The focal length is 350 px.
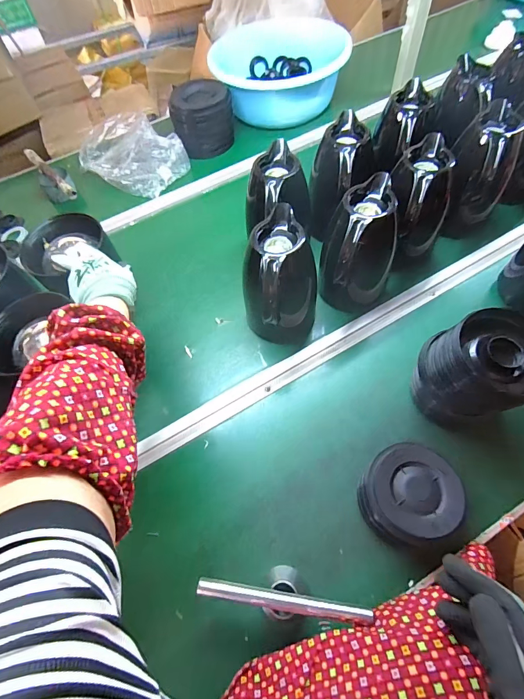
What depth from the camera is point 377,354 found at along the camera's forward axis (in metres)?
0.618

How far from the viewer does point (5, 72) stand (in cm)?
114.1

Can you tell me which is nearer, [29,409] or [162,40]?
[29,409]

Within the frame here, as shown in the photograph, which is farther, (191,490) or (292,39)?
(292,39)

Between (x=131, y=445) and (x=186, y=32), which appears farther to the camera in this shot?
(x=186, y=32)

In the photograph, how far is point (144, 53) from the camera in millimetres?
2082

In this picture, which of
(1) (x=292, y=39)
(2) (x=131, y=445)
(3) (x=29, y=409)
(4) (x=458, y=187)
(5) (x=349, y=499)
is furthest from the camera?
(1) (x=292, y=39)

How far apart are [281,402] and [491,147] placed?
547mm

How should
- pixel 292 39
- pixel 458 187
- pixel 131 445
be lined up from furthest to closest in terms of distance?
pixel 292 39 > pixel 458 187 > pixel 131 445

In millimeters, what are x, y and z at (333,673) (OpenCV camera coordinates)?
(74, 332, 357)

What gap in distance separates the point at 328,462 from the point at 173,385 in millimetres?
297

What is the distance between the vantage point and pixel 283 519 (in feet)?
1.645

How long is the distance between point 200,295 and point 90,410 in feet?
1.437

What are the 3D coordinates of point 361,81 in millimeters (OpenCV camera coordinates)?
(294, -789, 1027)

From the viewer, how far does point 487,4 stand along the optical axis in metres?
1.250

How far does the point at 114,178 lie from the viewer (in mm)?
878

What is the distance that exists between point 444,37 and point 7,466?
169.2 centimetres

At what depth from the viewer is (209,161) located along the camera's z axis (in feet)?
3.301

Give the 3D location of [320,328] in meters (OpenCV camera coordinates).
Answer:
(0.132, -0.046, 0.785)

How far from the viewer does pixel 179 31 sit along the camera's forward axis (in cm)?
211.4

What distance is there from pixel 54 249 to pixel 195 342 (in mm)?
272

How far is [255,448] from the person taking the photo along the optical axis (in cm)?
54.6

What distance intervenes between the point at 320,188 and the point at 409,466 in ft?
1.696
